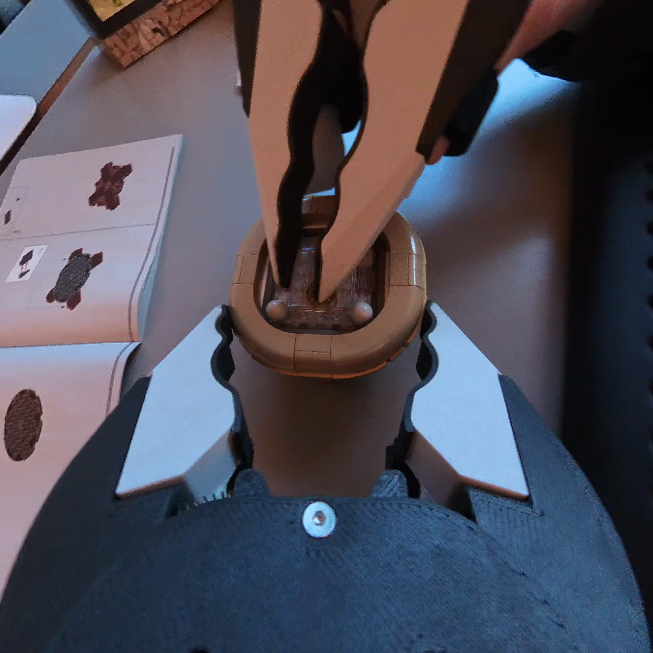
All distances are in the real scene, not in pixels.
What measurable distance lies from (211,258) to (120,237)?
3.36 inches

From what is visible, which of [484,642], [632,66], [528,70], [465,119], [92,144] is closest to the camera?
[484,642]

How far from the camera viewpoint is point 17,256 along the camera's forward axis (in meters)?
0.237

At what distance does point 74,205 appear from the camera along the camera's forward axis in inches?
9.75

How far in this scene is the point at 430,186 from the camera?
0.200 metres

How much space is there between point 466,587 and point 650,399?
0.147 meters

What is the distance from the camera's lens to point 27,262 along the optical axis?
0.760 ft

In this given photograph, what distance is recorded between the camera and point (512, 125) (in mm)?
205

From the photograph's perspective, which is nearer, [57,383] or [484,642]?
[484,642]

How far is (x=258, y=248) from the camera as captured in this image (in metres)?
0.140

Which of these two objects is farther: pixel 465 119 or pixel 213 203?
pixel 213 203

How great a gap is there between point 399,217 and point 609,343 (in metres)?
0.121

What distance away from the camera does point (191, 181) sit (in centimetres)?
23.6

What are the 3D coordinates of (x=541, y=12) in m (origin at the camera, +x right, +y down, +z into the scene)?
(0.076, -0.110, 0.097)

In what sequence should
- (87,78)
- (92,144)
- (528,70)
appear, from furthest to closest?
(87,78) > (92,144) > (528,70)

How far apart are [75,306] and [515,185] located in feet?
1.073

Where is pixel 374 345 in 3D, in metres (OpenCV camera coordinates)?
(0.020, 0.008, 0.116)

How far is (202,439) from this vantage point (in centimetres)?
6.9

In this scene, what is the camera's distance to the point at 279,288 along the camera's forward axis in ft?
0.459

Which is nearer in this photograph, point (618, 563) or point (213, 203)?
point (618, 563)

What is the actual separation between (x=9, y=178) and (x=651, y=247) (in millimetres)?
510

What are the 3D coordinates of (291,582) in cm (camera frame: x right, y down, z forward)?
(-0.5, 4.0, 4.3)

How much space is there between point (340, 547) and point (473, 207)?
210 millimetres
